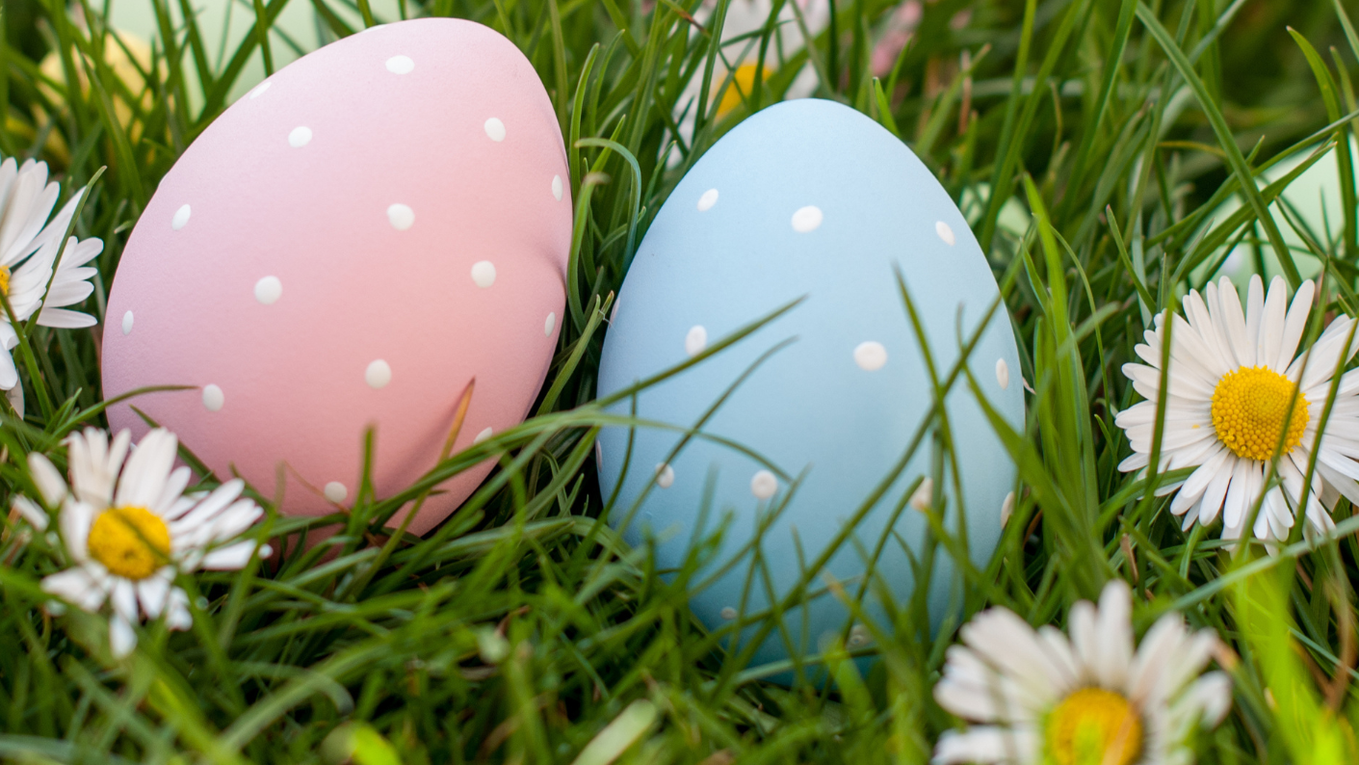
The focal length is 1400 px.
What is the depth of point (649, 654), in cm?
13.2
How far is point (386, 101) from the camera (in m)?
0.149
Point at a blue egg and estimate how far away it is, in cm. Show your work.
Position in the image: (810, 385)
Opposite edges: (805, 100), (814, 653)
Size in pixels = √((814 - 805)² + (653 - 100)²) = 553 px
True size ≈ 5.6 cm
Distance = focal length × true size / size in pixels = 1400 × 5.6 / 553 = 14.2 cm
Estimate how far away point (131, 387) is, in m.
0.149
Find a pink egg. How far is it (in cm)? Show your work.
Position in the image: (352, 271)
Opposite edges: (196, 452), (524, 59)
Size in pixels = √((524 - 196)² + (452 - 59)²) = 512 px
True size ≈ 5.3 cm
Distance = focal length × true size / size in pixels = 1400 × 5.3 / 512 = 14.5 cm
